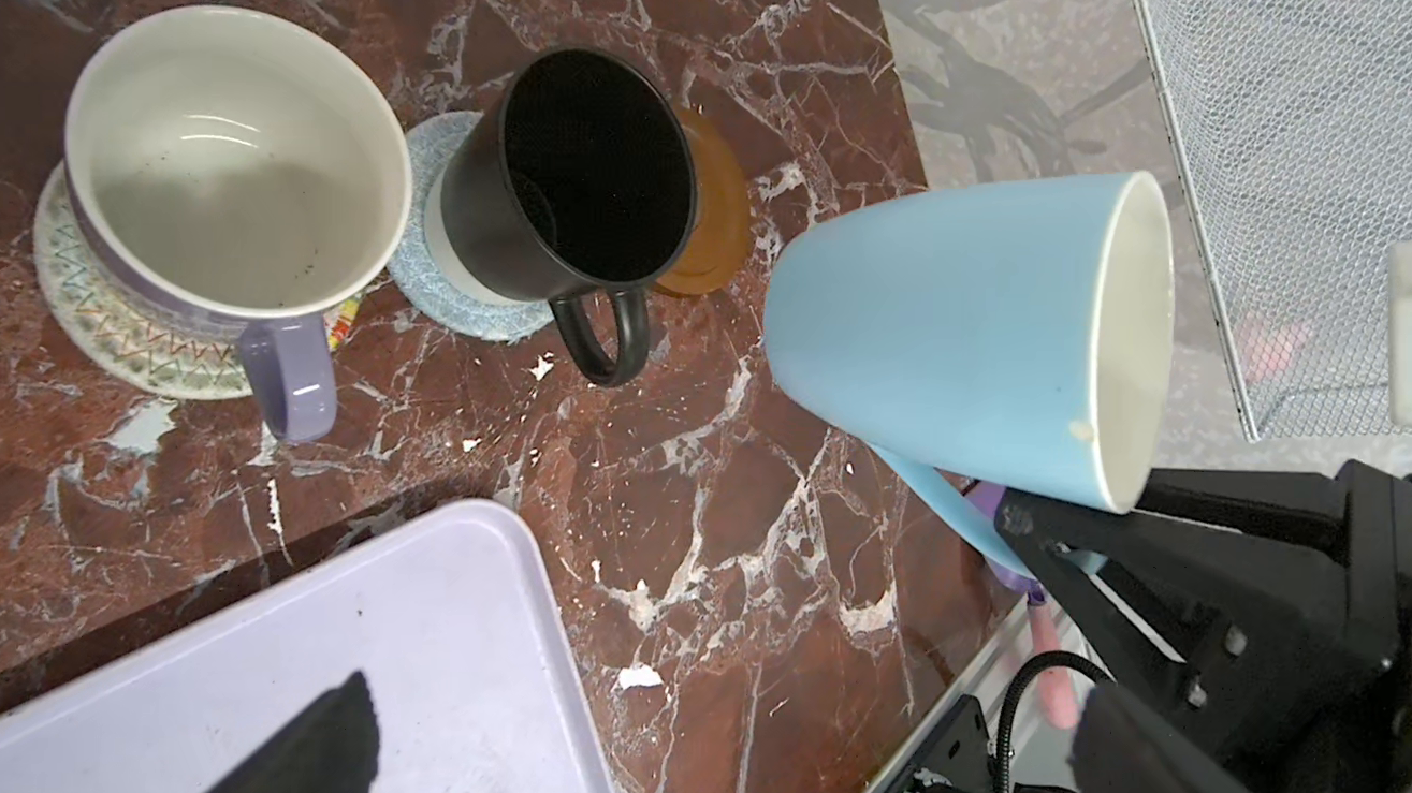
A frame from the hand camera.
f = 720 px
Input: how wide would u say the light blue cup is
(Unit: centimeters)
Output: 11.5 cm
Input: What's nearer the camera in this picture, the light blue cup or the black mug at (566, 190)?
Output: The light blue cup
Input: Which is the far one, the grey-blue coaster or the lavender mug at (236, 141)?
Output: The grey-blue coaster
